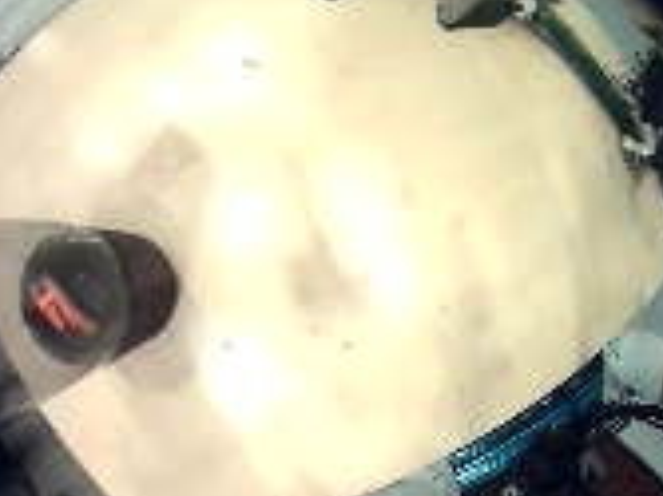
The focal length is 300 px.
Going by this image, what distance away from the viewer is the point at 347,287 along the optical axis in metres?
0.286

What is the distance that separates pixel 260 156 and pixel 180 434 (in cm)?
30.6

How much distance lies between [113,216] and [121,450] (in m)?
0.283

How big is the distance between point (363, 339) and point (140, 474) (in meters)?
0.322

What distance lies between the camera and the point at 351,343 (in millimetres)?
284

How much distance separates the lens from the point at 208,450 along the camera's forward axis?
25.5cm

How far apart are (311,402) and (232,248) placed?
17.5cm

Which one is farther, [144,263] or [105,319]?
[144,263]

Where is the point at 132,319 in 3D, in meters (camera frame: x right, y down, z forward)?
(-0.144, 0.044, 0.182)

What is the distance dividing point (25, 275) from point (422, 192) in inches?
12.16

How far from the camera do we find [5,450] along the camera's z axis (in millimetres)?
695

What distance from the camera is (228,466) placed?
0.256m

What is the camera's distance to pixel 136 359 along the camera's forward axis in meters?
0.251

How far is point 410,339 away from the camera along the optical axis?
0.960ft

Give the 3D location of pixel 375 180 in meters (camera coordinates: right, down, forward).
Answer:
(0.041, -0.064, 0.295)

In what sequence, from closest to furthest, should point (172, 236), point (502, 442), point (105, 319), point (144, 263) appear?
point (105, 319) → point (144, 263) → point (172, 236) → point (502, 442)

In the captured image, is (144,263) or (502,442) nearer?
(144,263)

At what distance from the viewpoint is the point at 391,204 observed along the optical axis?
0.972ft

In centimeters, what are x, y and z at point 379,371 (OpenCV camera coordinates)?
(5.2, 12.0, 28.7)

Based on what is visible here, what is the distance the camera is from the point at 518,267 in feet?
1.032

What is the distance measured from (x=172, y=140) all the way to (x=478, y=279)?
1.081 feet

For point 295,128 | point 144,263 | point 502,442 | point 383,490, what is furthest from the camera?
point 502,442
